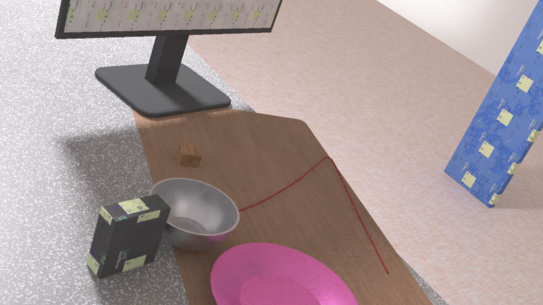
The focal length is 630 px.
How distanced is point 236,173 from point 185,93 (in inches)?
9.56

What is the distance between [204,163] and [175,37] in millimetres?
265

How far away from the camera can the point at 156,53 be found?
44.64 inches

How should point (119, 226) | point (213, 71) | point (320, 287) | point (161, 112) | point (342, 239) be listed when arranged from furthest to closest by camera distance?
point (213, 71), point (161, 112), point (342, 239), point (320, 287), point (119, 226)

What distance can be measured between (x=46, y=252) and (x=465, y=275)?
2.155m

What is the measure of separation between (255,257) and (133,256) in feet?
0.541

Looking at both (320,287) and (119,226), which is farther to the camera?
(320,287)

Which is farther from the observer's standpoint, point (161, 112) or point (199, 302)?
point (161, 112)

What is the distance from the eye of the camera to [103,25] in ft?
3.222

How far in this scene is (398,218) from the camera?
277.7 cm

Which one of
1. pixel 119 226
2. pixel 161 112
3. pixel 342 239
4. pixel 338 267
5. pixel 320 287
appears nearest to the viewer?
pixel 119 226

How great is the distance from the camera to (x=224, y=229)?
0.830 meters

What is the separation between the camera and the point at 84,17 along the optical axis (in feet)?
3.104

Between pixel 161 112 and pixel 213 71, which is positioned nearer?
pixel 161 112

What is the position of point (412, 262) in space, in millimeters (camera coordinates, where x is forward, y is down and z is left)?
(2505, 439, -558)

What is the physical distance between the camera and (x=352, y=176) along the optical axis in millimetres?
2968

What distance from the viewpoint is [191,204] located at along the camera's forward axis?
0.858 metres

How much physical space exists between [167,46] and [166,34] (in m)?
0.035

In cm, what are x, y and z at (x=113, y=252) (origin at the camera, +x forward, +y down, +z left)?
(69.7, 11.0, 17.5)

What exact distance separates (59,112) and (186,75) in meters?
0.320

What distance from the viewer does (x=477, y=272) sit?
261.0 centimetres

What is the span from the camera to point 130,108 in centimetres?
107.3

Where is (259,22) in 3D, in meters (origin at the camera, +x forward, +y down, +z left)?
(1.265, -0.261, 0.025)
